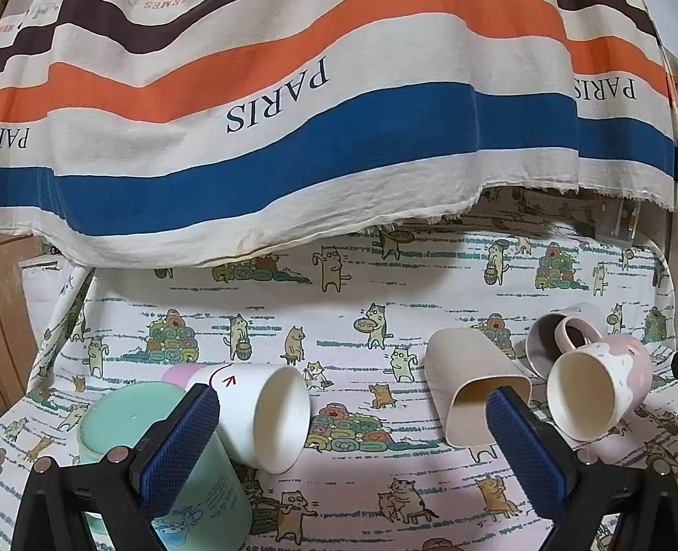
Find the real distance, not the image one, between the white cup at pixel (270, 415) and the mint cup at pixel (211, 501).
a. 21.0 cm
b. 6.7 cm
c. 11.9 cm
Answer: c
Can you estimate how far the point at (509, 113) is from the beige cup at pixel (476, 389)?
a. 57.8 cm
b. 14.7 cm
c. 29.1 cm
d. 114.9 cm
Answer: c
What's the camera's distance to the white cup at pixel (270, 415)?
a. 23.6 cm
b. 80.5 cm
c. 43.6 cm
d. 148.7 cm
Answer: a
distance from camera to the beige cup at pixel (476, 389)?
a. 26.0 cm
b. 43.2 cm
c. 71.7 cm
d. 119.1 cm
Answer: a
What's the depth to the point at (382, 257)?
a. 247.4 cm
b. 66.1 cm
c. 34.2 cm
d. 127.9 cm
Answer: c
